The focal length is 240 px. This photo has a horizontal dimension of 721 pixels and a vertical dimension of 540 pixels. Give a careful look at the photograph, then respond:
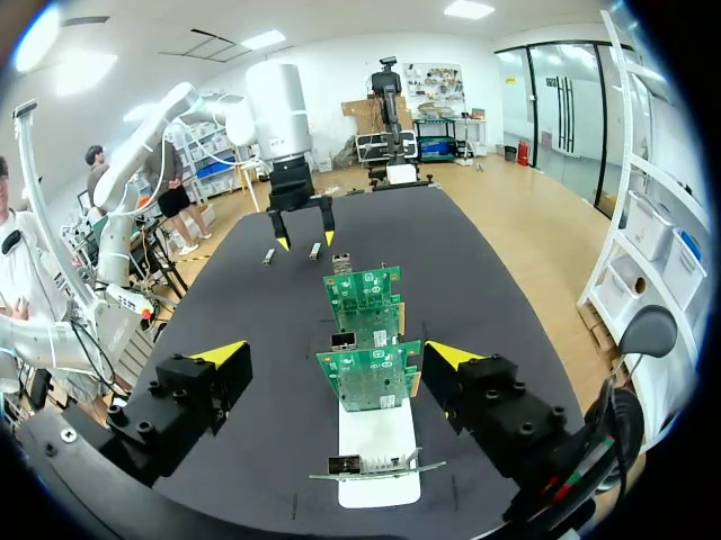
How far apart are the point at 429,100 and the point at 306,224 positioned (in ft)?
13.060

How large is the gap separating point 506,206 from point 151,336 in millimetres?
3183

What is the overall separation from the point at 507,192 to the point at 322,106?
3.017 metres

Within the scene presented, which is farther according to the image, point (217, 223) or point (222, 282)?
point (217, 223)

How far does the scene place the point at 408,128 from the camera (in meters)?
3.008

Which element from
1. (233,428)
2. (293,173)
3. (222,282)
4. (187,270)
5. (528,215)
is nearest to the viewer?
(233,428)

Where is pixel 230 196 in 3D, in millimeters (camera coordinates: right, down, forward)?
(-2196, -1270, 4034)

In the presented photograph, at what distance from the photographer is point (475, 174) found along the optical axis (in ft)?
9.108

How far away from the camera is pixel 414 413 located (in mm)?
214

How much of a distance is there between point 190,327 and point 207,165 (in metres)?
4.509

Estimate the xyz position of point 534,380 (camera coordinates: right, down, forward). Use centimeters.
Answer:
(22.9, 14.4, 19.3)

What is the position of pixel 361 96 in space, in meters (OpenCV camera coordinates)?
(0.246, -2.687, 3.138)

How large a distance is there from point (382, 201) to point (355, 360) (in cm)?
57.5

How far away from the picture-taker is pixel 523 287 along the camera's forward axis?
117.4cm

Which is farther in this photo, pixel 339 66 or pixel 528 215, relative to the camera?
pixel 339 66

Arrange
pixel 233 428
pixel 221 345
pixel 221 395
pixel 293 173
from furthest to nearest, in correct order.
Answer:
pixel 293 173
pixel 221 345
pixel 233 428
pixel 221 395

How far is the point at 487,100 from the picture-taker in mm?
3022

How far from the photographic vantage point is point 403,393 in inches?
7.18

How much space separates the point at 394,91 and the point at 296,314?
2.257m

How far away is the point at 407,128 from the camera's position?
9.868 feet

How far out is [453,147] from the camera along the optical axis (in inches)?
131.35

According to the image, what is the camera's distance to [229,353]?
86 mm
